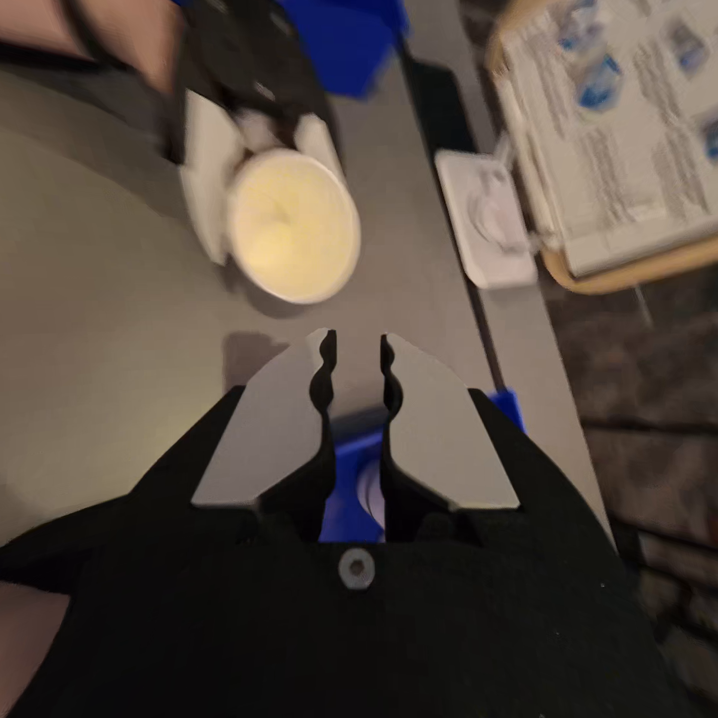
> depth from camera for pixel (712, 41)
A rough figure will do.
26 centimetres from the camera.
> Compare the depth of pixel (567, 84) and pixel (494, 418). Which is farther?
My answer is pixel (567, 84).
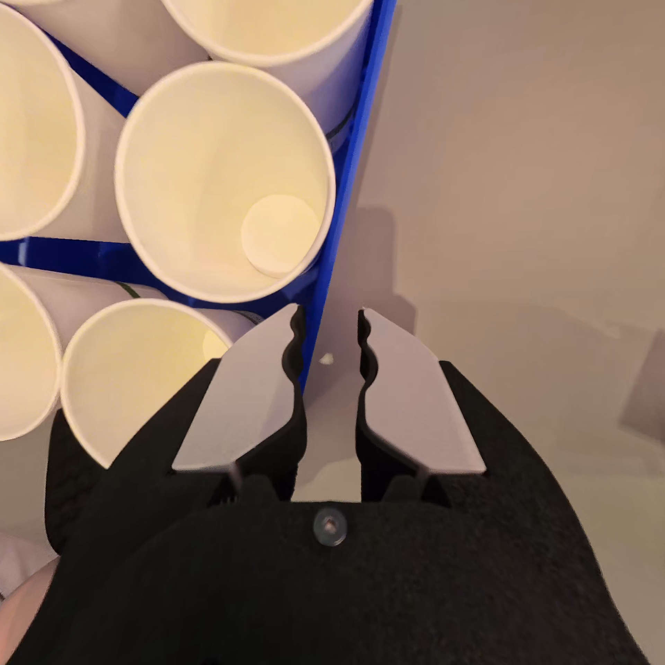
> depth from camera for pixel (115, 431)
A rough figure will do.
14 centimetres from the camera.
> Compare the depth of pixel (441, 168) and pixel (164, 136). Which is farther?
My answer is pixel (441, 168).
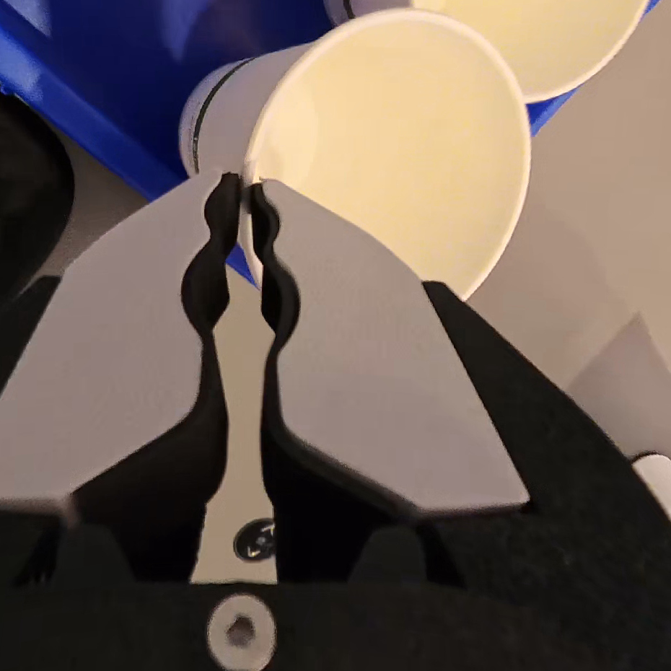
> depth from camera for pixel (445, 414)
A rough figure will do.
8 centimetres from the camera.
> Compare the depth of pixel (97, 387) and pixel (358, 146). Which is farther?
My answer is pixel (358, 146).
